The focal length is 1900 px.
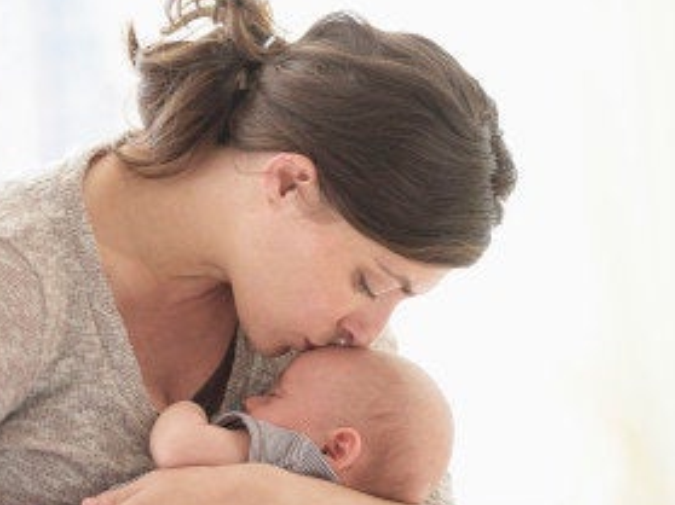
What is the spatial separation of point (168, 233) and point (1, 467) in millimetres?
275

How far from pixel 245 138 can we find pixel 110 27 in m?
1.91

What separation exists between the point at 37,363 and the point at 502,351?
2.08 meters

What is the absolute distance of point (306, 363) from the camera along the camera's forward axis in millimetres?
1865

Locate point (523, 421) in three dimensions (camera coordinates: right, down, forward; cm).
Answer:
(36, 33, 369)

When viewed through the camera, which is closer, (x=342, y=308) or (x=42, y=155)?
(x=342, y=308)

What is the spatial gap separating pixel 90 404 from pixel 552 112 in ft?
6.93

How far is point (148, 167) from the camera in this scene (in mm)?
1836

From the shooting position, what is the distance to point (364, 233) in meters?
1.76

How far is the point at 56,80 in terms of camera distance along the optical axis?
145 inches

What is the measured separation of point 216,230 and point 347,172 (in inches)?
6.3

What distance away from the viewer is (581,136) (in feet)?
12.3

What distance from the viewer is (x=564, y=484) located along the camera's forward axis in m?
3.63

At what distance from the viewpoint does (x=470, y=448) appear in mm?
3689

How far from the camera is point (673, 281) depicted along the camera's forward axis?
374 centimetres

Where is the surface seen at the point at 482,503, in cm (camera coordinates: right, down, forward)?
(28, 49, 367)

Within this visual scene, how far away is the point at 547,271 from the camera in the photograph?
3.73 meters

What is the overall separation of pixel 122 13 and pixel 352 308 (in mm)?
1939

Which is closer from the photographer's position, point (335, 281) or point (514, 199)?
point (335, 281)

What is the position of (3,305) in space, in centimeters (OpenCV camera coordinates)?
(-29, 5, 169)
